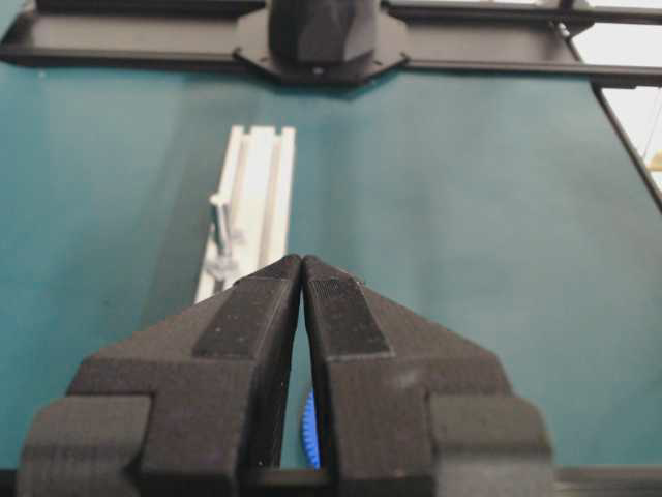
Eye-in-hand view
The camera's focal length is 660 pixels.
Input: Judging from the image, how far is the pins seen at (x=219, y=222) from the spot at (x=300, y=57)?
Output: 370 mm
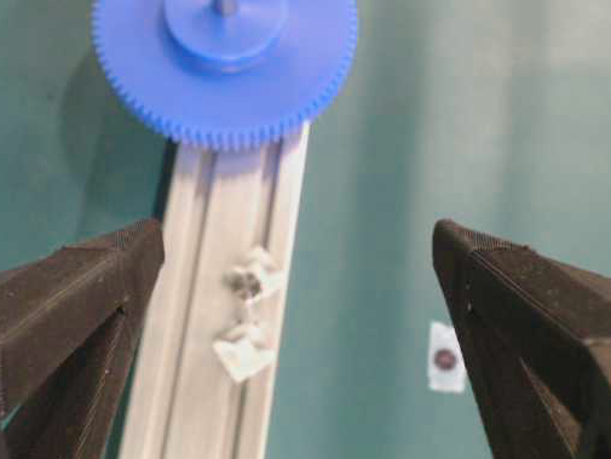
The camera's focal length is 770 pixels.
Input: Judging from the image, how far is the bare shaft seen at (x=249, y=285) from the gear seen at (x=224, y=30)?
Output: 112 mm
